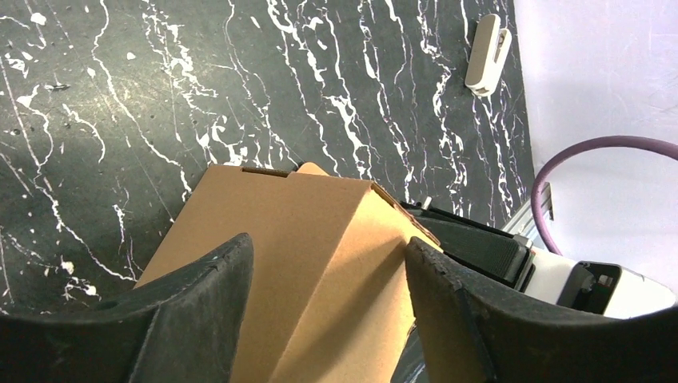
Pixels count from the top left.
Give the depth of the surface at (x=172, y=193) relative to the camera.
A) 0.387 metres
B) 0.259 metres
B
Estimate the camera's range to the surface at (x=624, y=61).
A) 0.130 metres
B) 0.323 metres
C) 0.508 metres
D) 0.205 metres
C
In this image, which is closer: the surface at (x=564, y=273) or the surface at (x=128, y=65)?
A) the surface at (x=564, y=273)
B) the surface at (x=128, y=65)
A
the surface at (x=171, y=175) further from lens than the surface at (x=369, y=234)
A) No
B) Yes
B
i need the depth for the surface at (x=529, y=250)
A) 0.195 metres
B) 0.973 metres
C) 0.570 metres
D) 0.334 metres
A
